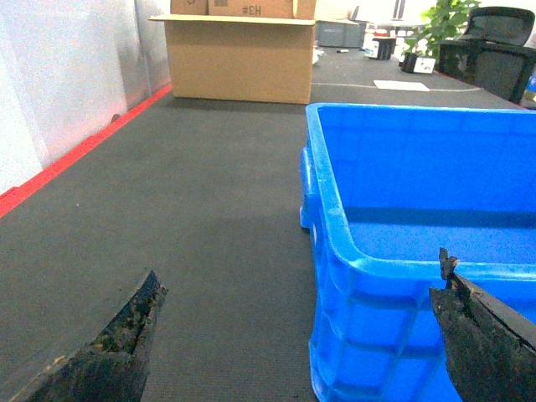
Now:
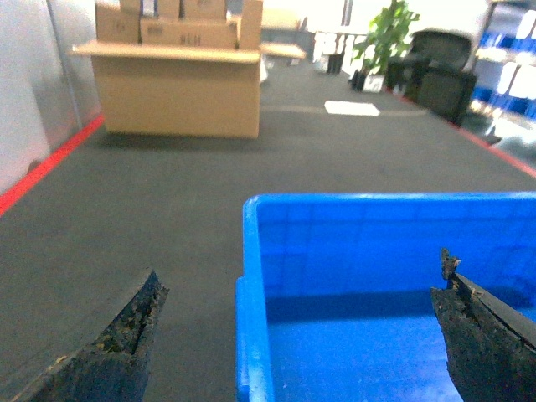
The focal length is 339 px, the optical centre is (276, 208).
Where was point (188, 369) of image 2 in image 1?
[252, 246]
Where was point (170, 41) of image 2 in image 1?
[234, 12]
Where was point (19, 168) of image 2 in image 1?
[104, 118]
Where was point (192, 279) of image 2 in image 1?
[253, 193]
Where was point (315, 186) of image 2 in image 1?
hidden
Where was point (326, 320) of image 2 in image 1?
[372, 223]
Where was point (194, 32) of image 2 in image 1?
[256, 3]
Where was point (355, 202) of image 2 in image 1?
[404, 109]
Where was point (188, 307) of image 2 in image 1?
[251, 210]
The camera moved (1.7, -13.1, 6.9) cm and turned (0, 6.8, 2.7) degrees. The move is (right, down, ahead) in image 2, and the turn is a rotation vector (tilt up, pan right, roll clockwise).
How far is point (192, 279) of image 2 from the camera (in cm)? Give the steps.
Same point in image 1: (253, 193)
Lens distortion: small
Without the rotation = (253, 193) rotated by (0, -6.8, -2.7) degrees = (211, 195)
Disparity in y = 195 - 279 = -84 px
Pixels from centre = 195 - 208 = -13 px
Depth = (focal length * move down - pixels from centre * move ahead) / disparity = (339 * (-13.1) - (-13) * 6.9) / (-84) = (-4440.9 - (-89.7)) / (-84) = -4351.2 / (-84) = 51.8 cm
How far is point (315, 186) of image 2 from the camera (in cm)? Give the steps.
Same point in image 1: hidden, so can't triangulate
Depth ~ 81.8 cm
